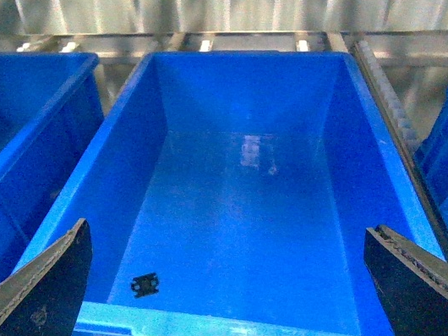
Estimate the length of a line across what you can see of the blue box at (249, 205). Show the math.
Real size ≈ 35.9 cm
Edges: (53, 205), (420, 206)
Size in the image = sqrt((420 - 53)^2 + (206 - 205)^2) = 367 px
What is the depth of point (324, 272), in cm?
45.6
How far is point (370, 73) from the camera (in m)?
0.793
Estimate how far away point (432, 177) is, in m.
0.525
